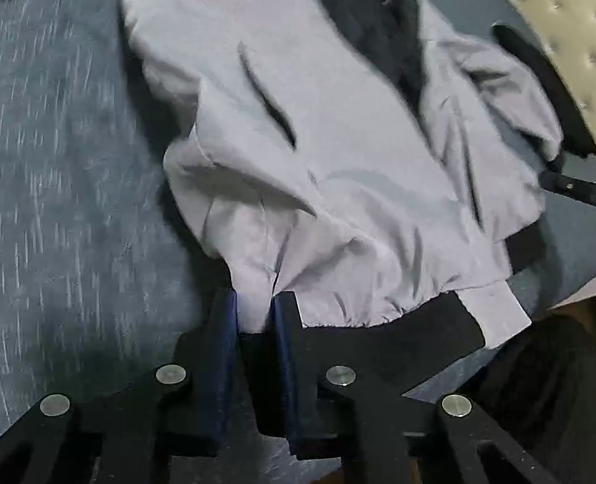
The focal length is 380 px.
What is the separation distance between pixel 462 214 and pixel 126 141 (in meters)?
0.241

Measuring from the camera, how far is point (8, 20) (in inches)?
6.54

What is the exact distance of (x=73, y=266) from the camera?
16.4cm

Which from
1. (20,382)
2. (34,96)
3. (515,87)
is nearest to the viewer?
(20,382)

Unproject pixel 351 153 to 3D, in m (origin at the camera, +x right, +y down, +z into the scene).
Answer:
(0.034, -0.055, 0.234)

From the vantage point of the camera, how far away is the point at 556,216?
0.505 metres

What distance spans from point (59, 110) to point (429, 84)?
1.103 feet

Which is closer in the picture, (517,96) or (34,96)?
(34,96)

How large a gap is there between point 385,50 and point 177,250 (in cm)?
28.4

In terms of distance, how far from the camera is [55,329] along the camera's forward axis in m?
0.149

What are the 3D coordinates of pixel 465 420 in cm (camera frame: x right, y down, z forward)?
(3.5, 3.7, 6.6)

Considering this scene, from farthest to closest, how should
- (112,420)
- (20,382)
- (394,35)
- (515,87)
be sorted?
(515,87) → (394,35) → (20,382) → (112,420)

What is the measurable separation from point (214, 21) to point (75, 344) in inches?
8.77

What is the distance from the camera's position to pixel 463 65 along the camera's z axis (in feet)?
1.555

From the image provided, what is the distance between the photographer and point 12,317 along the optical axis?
13.8cm

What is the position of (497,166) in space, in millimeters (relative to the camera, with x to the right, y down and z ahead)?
(205, -70, 343)

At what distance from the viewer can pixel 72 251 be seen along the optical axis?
16.6cm

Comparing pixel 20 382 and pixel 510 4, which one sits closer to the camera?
pixel 20 382

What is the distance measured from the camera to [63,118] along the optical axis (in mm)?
182

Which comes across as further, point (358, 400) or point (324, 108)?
point (324, 108)

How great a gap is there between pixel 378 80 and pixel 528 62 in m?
0.601

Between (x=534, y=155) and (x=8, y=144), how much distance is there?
69.0cm

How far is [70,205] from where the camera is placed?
172 mm
